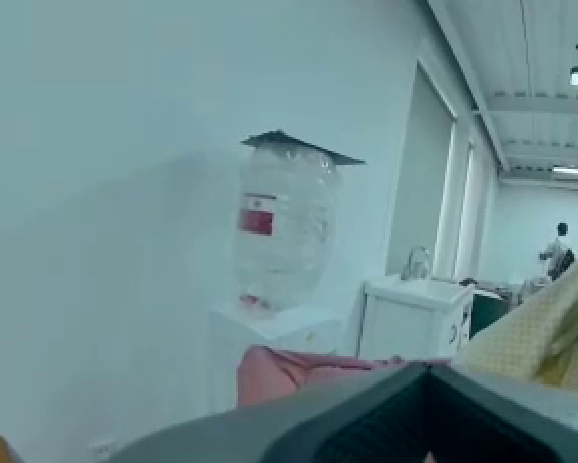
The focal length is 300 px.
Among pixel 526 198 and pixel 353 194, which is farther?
pixel 526 198

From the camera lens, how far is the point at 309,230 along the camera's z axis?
83.6cm

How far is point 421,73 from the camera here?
6.853 ft

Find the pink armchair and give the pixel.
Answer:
[309, 377]

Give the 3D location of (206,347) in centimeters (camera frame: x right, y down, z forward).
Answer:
(-27.2, 35.8, 99.5)

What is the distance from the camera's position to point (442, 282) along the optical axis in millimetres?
1954

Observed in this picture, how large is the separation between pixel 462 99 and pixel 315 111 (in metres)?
2.261

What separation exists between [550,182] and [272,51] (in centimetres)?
449.8

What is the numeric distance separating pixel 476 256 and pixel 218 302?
3.751m

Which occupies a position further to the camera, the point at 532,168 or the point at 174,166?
the point at 532,168

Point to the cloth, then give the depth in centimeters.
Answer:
(544, 325), 16.1 centimeters

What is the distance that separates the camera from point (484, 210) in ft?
12.157

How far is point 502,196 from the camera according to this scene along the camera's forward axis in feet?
12.555

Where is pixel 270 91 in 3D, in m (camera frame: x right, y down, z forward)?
(-0.085, -0.481, 1.047)

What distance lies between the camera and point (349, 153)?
1.393 m

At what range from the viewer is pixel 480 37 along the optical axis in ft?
6.040

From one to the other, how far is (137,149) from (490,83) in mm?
3173

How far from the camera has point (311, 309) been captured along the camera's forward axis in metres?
0.918

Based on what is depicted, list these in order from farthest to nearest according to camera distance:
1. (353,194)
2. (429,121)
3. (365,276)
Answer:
(429,121), (365,276), (353,194)
